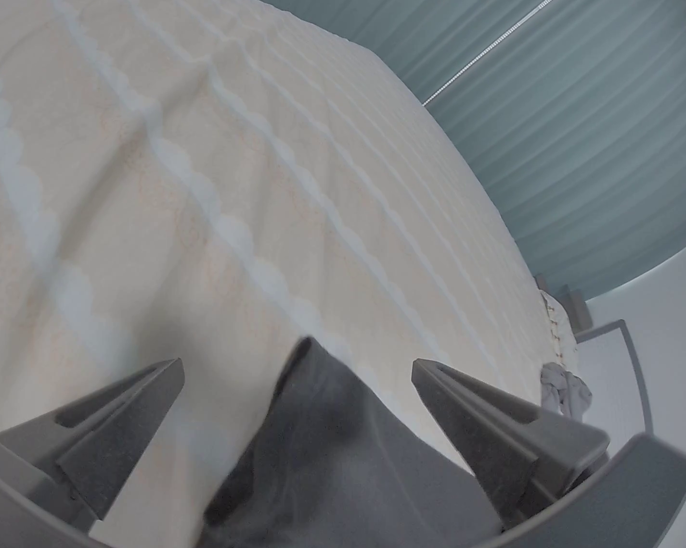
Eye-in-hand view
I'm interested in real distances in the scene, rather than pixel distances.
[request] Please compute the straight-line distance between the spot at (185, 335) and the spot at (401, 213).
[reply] 23.4 centimetres
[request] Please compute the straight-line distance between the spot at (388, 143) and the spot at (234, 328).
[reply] 33.7 centimetres
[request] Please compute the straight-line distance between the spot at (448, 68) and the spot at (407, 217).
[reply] 135.4 centimetres
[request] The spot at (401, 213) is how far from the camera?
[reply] 26.3 centimetres
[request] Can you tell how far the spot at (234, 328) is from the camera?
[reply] 10.2 centimetres
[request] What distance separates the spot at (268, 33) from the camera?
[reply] 24.6 centimetres
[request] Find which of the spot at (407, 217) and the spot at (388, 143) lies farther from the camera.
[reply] the spot at (388, 143)
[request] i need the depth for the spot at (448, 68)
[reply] 102.8 centimetres
